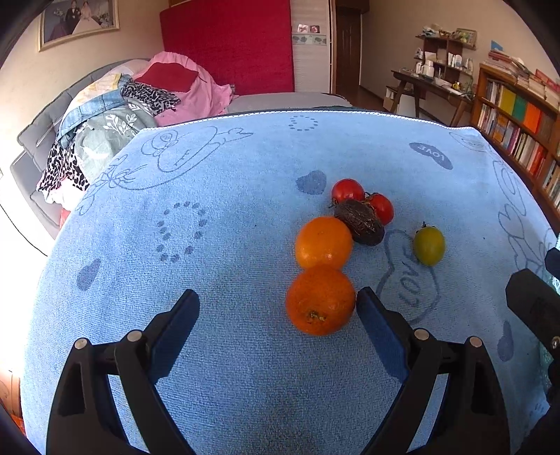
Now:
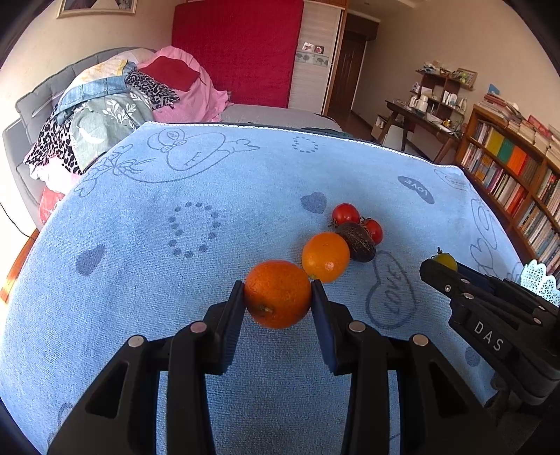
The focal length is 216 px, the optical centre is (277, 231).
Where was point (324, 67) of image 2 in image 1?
[323, 45]
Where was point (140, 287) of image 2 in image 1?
[130, 297]
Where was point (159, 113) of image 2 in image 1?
[162, 117]
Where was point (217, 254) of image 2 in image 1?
[202, 254]
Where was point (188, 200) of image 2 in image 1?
[177, 201]
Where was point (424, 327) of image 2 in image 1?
[449, 319]
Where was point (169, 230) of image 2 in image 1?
[157, 235]
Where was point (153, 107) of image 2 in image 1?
[154, 113]
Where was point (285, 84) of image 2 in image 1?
[287, 69]
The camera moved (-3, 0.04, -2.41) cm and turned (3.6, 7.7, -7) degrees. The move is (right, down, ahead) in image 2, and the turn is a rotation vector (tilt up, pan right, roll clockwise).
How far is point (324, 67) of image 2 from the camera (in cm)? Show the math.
Match in image 1: (323, 45)
Lens distortion: too large to triangulate
Depth ≈ 246.9 cm
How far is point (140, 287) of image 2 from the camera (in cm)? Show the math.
Match in image 1: (130, 297)
Lens distortion: too large to triangulate
Depth ≈ 13.5 cm
